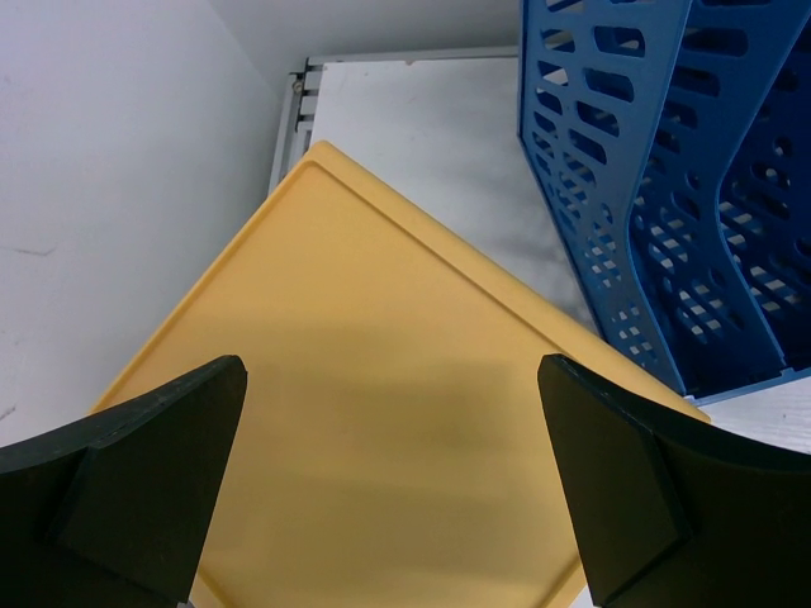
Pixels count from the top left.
- In the approach direction, what's the distance between the fingertips and the rack @ (659, 190) in cm? Leave out the unit.
= 16.8
- Would lining up on the rack @ (659, 190) mean heading right? (yes/no)
= Yes
